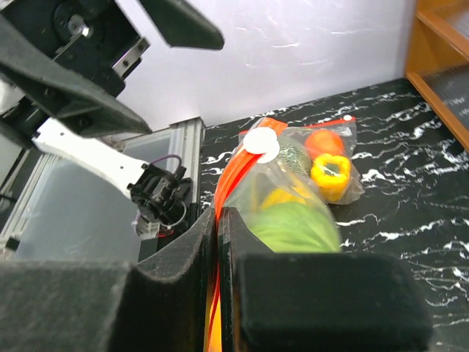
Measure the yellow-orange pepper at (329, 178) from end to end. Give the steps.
True size ~ 7.9 cm
Opposite edges: (327, 200), (333, 156)
Size in pixels = sqrt((333 - 327)**2 + (200 - 156)**2) = 44 px
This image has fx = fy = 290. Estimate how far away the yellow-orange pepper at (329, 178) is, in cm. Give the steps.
Depth = focal length * true size / size in pixels = 290 * 7.9 / 44 = 52.1 cm
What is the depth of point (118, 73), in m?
0.238
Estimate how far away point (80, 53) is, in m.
0.212
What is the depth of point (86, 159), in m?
0.502
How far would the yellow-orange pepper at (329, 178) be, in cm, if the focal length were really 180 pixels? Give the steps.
Depth = focal length * true size / size in pixels = 180 * 7.9 / 44 = 32.3 cm
